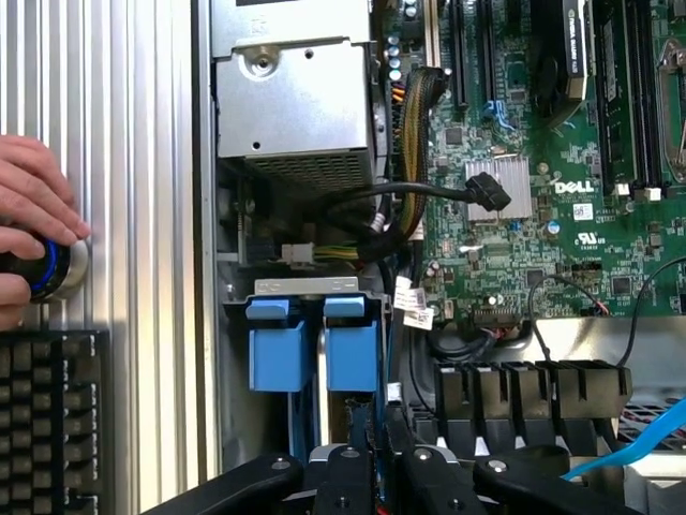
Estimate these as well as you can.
- straight-line distance the point at (224, 47) to the keyboard at pixel (49, 418) (m): 0.308
- the round knob at pixel (54, 268) depth estimate (m): 0.333
- farther of the keyboard at pixel (49, 418) and the point at (220, 148): keyboard at pixel (49, 418)
